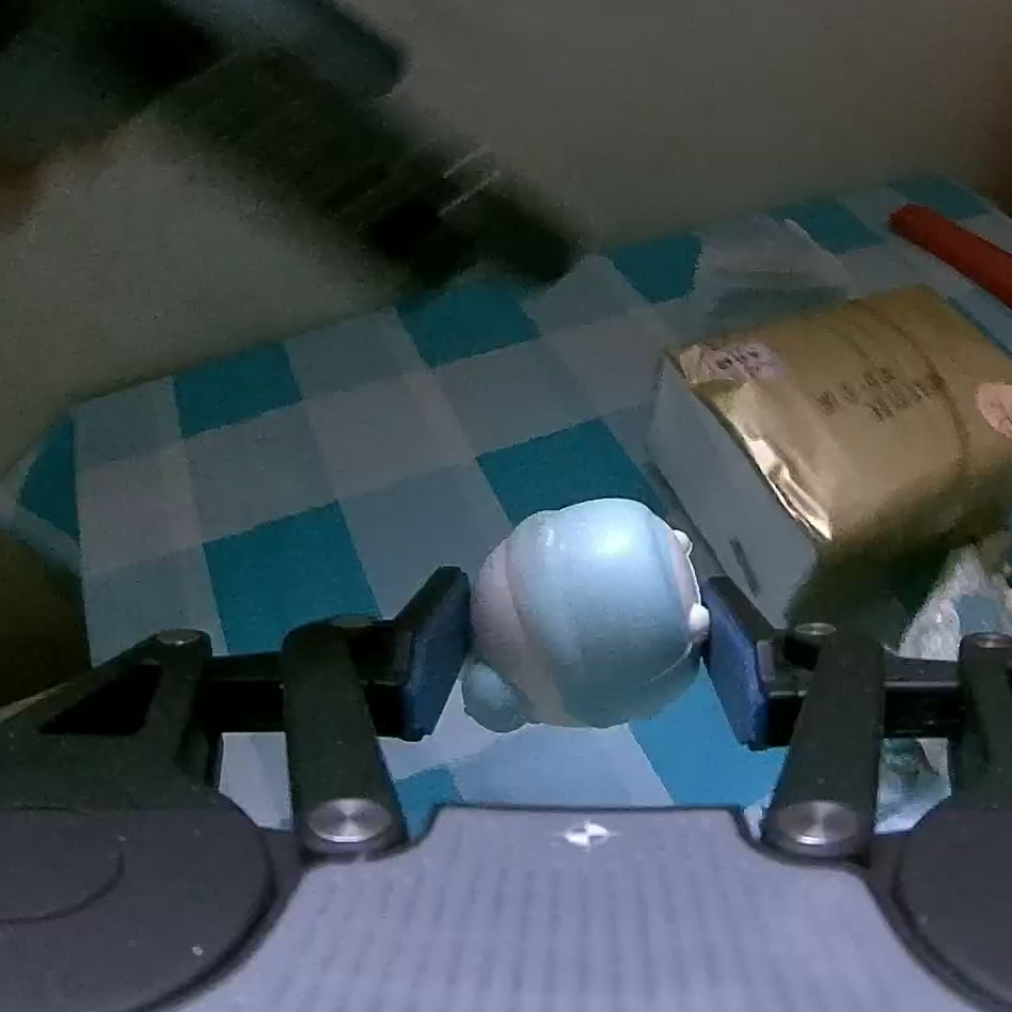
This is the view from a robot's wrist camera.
Input: Looking at the gripper camera image, is the pale blue soft toy wider than 0.7 inches? Yes or no?
Output: yes
Input: Would a person carrying the pale blue soft toy over to the gold packet have to move it toward the right or the left side of the photo?
Output: right
Input: Is the gold packet positioned nearer to the camera than the pale blue soft toy, or farther away from it? Answer with closer or farther.
Output: farther
Input: In image coordinates, must the gold packet move up or down to reach the pale blue soft toy?
Output: down
